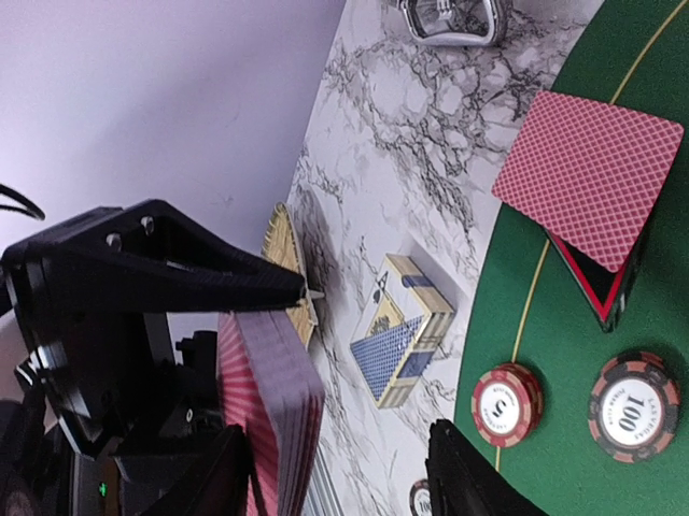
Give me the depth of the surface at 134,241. The camera is 4.6 in from the surface at 134,241.
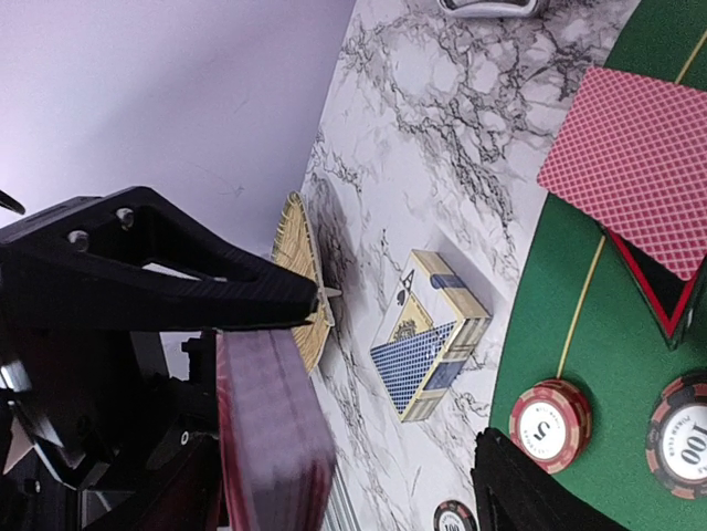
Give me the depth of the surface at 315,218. The camera is 18.5 in from the surface at 315,218.
